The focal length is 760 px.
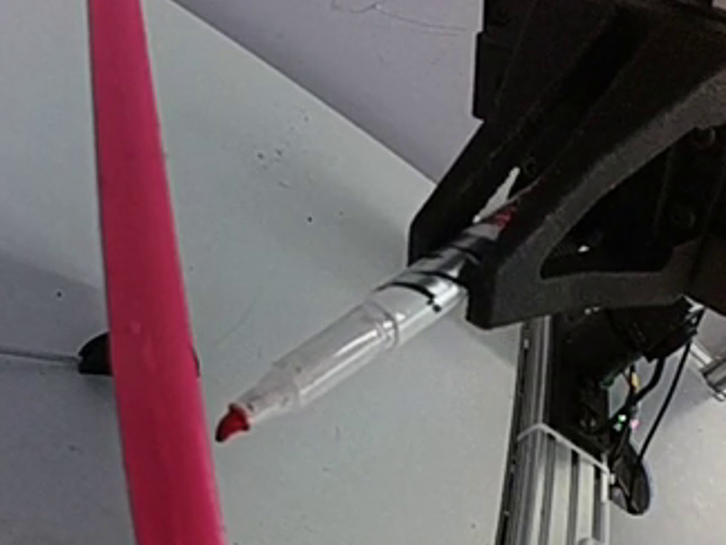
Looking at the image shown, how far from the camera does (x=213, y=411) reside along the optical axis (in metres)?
0.463

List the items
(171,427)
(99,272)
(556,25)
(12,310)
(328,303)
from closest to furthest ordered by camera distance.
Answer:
1. (171,427)
2. (556,25)
3. (12,310)
4. (99,272)
5. (328,303)

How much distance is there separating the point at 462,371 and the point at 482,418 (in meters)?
0.045

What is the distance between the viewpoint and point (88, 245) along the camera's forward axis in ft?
1.594

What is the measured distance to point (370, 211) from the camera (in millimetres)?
708

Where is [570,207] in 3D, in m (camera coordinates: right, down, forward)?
(0.038, -0.012, 0.136)

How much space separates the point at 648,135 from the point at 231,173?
1.685 ft

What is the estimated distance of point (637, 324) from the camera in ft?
2.184

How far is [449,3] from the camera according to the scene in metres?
0.735

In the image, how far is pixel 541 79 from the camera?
15.6cm

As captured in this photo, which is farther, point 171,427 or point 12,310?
point 12,310

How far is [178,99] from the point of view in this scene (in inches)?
25.62

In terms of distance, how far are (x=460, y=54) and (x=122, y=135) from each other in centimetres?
73.6

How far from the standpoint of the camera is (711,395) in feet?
2.936

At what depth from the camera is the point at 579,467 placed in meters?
0.633

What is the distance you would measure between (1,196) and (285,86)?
1.219 feet

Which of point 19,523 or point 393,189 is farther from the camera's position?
point 393,189

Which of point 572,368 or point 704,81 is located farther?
point 572,368

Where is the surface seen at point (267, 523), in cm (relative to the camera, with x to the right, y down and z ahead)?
(-5.4, 14.9, 43.4)

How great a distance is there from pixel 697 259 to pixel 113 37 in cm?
14.8

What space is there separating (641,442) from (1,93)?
2.184 feet

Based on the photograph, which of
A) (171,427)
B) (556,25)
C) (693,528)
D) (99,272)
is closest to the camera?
(171,427)

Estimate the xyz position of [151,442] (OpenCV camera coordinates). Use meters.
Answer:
(-0.015, 0.012, 0.052)
